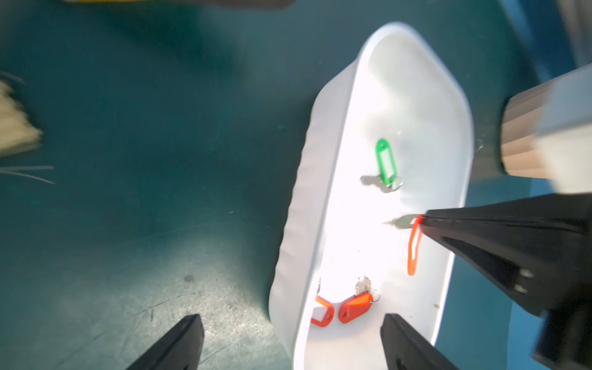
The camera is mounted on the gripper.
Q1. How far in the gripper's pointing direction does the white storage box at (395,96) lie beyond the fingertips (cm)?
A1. Around 12.9 centimetres to go.

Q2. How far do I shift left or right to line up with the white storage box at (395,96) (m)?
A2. My estimate is 0.087 metres to the right.

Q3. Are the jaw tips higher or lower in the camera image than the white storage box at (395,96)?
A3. The jaw tips are lower in the camera image.

